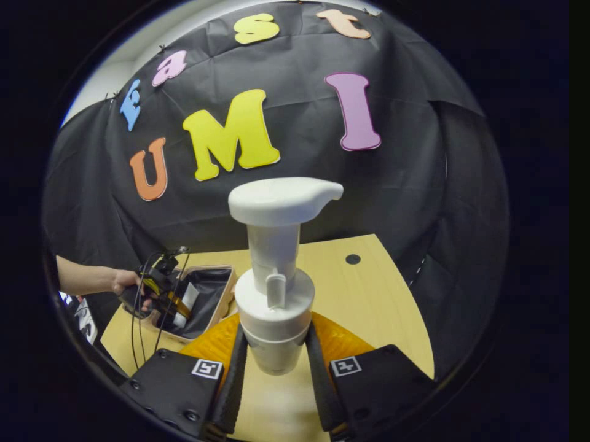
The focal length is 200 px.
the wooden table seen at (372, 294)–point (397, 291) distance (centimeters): 8
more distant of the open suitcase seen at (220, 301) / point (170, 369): open suitcase seen at (220, 301)
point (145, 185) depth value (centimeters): 72
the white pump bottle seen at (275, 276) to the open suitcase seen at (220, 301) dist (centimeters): 52
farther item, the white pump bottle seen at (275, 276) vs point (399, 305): point (399, 305)
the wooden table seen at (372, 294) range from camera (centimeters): 50
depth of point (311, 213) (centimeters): 7
